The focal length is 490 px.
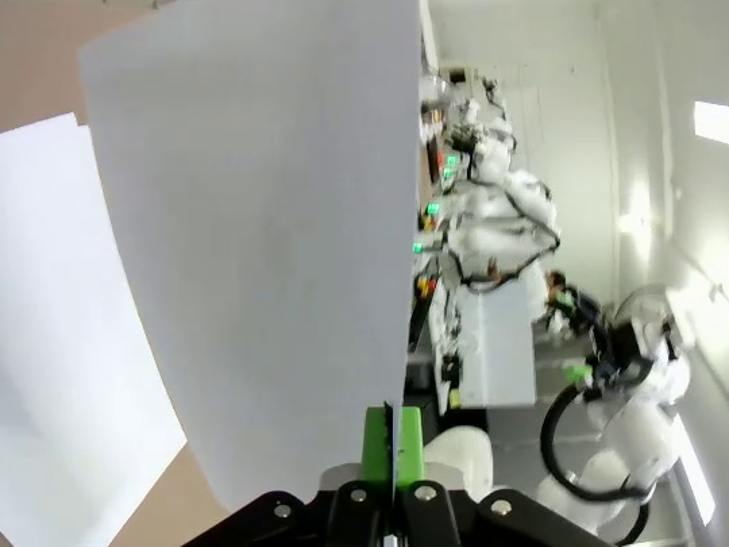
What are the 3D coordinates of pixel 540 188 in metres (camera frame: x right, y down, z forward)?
(0.878, -0.429, 2.312)

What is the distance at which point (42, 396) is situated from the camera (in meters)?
0.274

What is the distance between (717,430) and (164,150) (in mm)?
3848

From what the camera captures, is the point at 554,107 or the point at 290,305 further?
the point at 554,107

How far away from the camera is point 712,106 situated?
8.227 feet

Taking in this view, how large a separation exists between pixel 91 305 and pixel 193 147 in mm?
238

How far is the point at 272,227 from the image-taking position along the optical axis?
0.154 m

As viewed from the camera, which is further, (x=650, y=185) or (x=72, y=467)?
(x=650, y=185)

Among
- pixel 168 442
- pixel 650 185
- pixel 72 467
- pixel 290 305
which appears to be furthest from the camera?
pixel 650 185

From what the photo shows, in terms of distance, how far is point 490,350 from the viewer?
232.9cm

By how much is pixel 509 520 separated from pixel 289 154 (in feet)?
0.376

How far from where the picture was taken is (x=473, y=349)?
239.8 cm

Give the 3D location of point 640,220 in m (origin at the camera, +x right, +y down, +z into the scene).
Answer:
(2.614, -0.514, 4.110)

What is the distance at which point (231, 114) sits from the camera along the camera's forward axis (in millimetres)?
146

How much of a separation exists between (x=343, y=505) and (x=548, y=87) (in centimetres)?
514.3

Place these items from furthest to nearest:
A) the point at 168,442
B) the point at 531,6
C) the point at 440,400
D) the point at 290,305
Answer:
the point at 531,6 → the point at 440,400 → the point at 168,442 → the point at 290,305

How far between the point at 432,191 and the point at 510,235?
0.452 m

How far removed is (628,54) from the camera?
3.678m

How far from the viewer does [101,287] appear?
343 mm

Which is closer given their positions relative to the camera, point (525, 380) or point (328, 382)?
point (328, 382)

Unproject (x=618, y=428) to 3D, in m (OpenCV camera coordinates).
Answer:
(0.379, 0.231, 0.636)

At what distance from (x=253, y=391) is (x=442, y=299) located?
7.866ft

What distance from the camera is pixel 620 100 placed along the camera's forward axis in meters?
4.148
